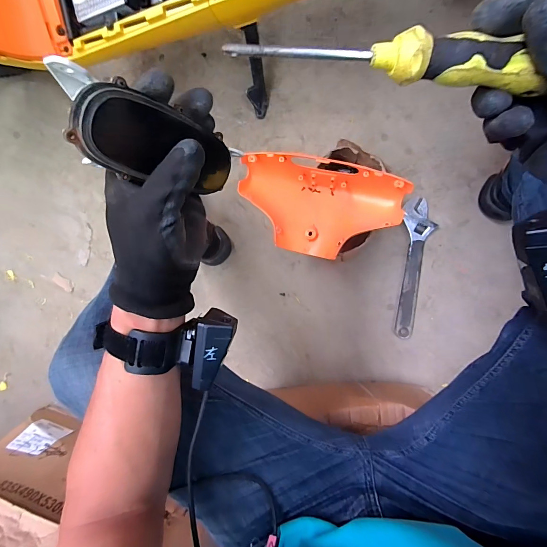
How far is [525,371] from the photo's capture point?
1.007 ft

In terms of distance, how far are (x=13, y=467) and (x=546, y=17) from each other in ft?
3.464

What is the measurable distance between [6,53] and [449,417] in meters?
0.842

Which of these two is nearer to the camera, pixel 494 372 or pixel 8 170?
pixel 494 372

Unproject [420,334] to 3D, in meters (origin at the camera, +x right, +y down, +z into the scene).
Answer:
(0.330, 0.137, 0.706)

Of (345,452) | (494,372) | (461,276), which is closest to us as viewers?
(494,372)

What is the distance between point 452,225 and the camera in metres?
0.669

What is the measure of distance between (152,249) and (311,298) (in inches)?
22.16

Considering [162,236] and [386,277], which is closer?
[162,236]

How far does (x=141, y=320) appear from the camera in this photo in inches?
9.84

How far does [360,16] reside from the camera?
2.194 feet

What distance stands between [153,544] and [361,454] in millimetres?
263

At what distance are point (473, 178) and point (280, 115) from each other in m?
0.436

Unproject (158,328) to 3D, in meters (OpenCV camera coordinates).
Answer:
(-0.093, 0.045, 0.256)

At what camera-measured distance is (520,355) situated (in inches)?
12.63

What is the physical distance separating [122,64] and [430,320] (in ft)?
3.165

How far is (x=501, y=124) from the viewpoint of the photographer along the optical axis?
19.1 centimetres

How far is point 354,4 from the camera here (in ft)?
2.198

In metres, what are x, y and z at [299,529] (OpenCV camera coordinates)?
(0.028, 0.278, 0.341)

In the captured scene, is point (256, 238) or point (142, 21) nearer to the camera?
point (142, 21)

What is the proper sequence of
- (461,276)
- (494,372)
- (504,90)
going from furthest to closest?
(461,276)
(494,372)
(504,90)

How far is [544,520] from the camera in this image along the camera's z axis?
29.7 centimetres

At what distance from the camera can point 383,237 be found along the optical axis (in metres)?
0.695
